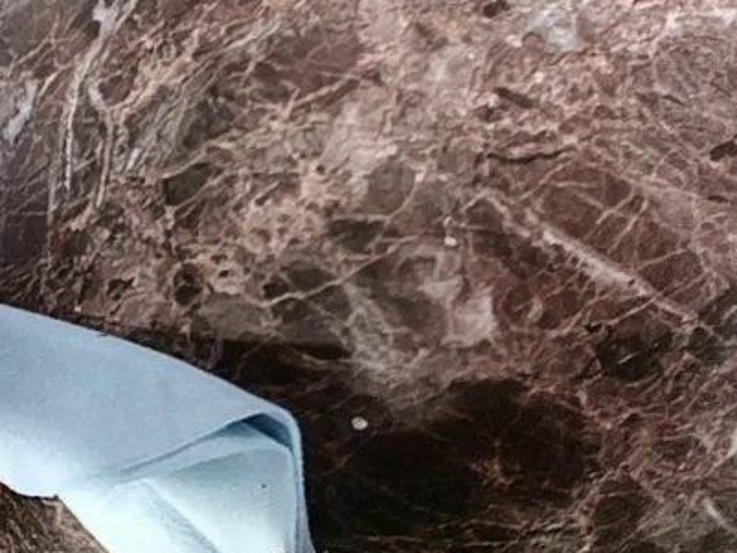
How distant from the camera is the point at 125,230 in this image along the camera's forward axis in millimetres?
121

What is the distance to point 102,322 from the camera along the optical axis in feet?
0.405

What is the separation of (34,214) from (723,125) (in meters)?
0.139

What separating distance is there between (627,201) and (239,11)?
78mm

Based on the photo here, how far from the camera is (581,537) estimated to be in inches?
4.06

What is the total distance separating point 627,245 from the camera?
0.323 feet

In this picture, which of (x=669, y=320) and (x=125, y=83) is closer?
(x=669, y=320)

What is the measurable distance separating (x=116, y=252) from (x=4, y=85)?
5.3cm

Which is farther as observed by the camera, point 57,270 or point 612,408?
point 57,270

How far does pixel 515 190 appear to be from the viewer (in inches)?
4.02

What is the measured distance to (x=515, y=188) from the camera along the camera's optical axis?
10.2 cm

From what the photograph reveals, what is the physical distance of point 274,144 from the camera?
111 mm

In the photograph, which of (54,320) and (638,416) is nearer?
(638,416)

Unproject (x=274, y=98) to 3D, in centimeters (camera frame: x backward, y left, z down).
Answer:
(-11.1, 1.7, -3.2)

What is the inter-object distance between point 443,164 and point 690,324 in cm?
5.0

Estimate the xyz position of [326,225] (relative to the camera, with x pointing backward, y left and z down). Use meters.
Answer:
(-0.110, 0.007, -0.009)

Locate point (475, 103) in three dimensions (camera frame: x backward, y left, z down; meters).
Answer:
(-0.103, -0.018, -0.029)

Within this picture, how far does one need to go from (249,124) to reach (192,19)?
26mm

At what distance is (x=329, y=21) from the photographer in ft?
0.352

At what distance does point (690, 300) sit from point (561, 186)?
0.029m

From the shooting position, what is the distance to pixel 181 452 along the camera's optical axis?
11.3 centimetres
